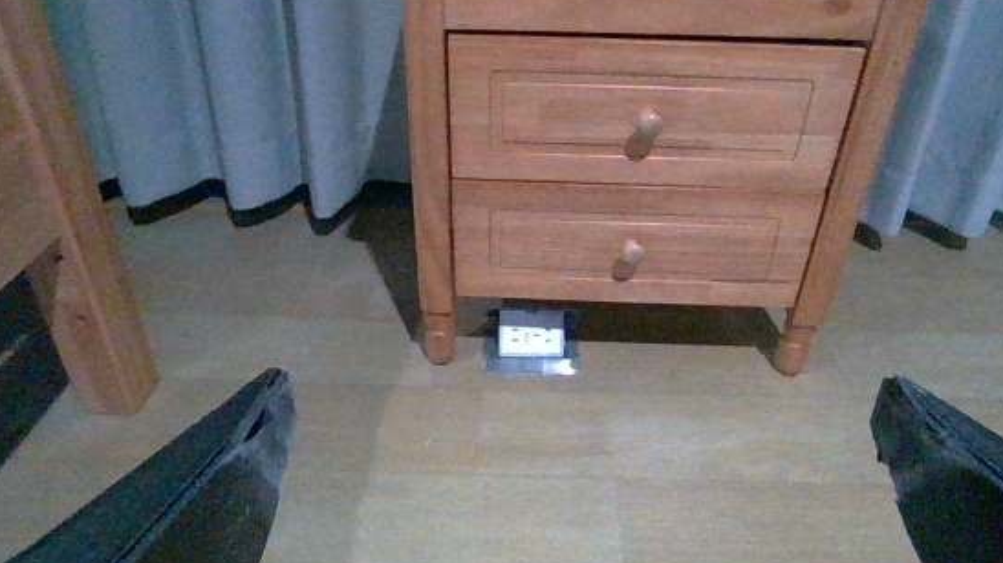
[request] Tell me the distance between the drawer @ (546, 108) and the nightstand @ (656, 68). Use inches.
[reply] about 4.1 in
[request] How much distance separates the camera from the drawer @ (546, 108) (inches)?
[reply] about 26.5 in
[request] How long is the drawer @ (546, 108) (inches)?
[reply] about 14.2 in
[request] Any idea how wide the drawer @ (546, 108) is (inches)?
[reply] about 5.4 in
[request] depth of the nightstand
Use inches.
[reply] about 25.5 in
